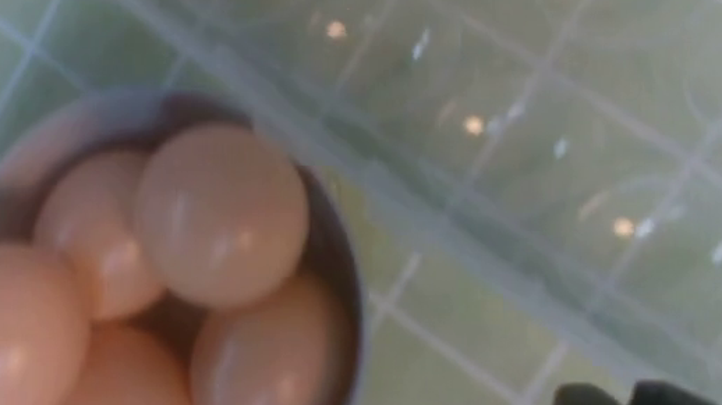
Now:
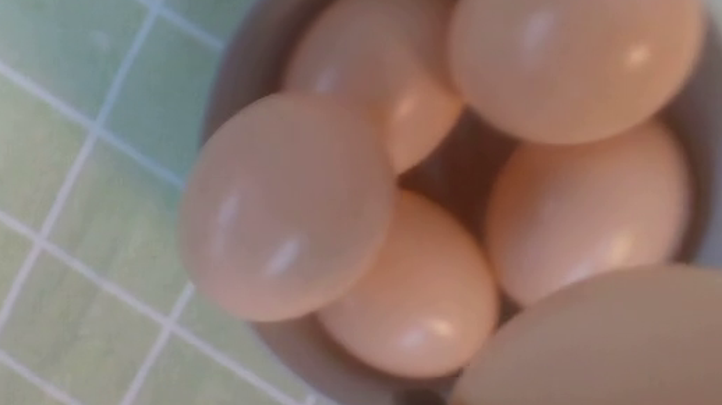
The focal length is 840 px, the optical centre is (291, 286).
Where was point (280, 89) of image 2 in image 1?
[31, 237]
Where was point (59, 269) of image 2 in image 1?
out of view
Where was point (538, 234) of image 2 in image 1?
[221, 378]
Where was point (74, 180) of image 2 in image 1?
out of view
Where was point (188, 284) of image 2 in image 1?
out of view
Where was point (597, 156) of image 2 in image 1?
[268, 314]
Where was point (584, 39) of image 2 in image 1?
[211, 220]
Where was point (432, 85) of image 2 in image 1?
[141, 243]
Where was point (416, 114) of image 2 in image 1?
[127, 266]
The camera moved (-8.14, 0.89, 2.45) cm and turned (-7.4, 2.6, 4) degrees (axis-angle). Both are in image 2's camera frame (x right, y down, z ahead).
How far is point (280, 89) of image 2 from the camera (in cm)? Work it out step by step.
In image 1: (31, 237)
Lens distortion: small
With the camera's turn undone = (31, 237) rotated by (7.4, -2.6, -4) degrees = (-22, 145)
Parallax in x = -22 - 280 = -302 px
Pixels from centre = -22 - 291 = -313 px
Depth = (focal length * move right - pixels from centre * move ahead) / parallax = (840 * (-8.14) - (-313) * 2.45) / (-302) = (-6837.6 - (-766.85)) / (-302) = -6070.75 / (-302) = 20.1 cm
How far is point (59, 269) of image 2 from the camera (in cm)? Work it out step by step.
In image 1: out of view, so can't triangulate
Depth ~ 26.0 cm
